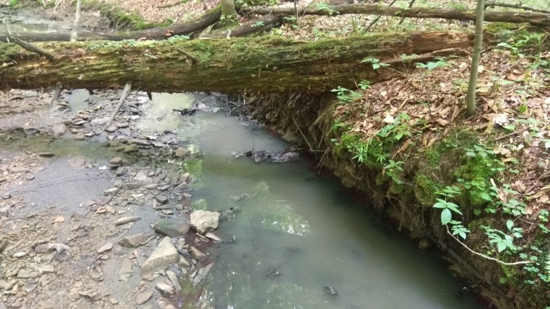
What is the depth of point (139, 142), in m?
5.95
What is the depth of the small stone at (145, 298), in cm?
319.3
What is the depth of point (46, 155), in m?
5.24
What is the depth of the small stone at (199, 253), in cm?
376.8
